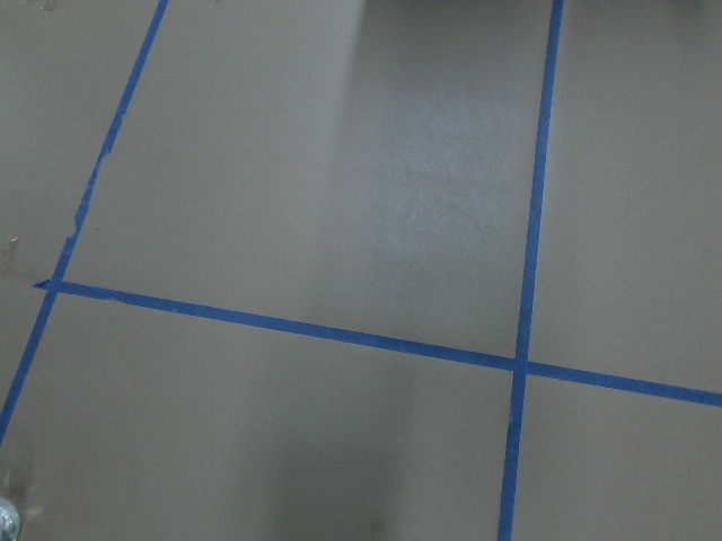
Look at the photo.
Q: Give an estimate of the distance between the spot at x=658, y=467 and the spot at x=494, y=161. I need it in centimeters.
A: Approx. 28 centimeters.
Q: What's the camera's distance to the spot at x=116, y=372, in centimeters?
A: Approx. 43 centimeters.
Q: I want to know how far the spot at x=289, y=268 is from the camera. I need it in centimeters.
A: Approx. 45 centimeters.
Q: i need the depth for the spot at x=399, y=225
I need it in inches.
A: Approx. 18 inches.
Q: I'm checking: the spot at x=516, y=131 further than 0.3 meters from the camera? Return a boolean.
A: True
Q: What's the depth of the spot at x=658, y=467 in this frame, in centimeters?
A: Approx. 39 centimeters.
